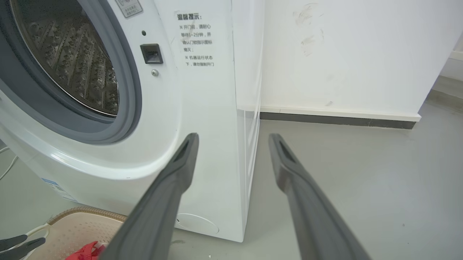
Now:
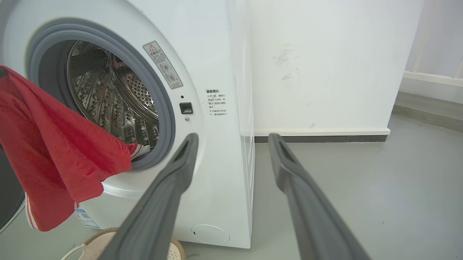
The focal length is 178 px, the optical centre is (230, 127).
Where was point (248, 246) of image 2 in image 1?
[240, 240]
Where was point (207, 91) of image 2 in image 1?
[178, 16]
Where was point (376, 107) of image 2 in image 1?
[411, 87]
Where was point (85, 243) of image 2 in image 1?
[49, 223]
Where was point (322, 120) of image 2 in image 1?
[342, 98]
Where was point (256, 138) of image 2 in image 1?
[262, 114]
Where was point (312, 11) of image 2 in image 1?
out of view
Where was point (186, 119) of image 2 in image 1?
[154, 73]
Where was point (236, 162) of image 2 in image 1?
[228, 145]
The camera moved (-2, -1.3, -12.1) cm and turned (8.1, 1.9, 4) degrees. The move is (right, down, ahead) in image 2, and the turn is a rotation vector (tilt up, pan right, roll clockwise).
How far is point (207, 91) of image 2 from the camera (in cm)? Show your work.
Same point in image 1: (178, 16)
Lens distortion: small
Without the rotation = (178, 16) rotated by (-8.1, -1.9, -4) degrees = (169, 51)
Shift in y = 51 - 91 = -40 px
Pixels from centre = 51 - 127 = -76 px
Depth = (focal length * move down - pixels from centre * move ahead) / shift = (178 * (-1.3) - (-76) * (-12.1)) / (-40) = (-231.4 - 919.6) / (-40) = -1151 / (-40) = 28.8 cm
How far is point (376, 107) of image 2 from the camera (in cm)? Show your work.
Same point in image 1: (411, 87)
Lens distortion: too large to triangulate
Estimated depth ~ 81.8 cm
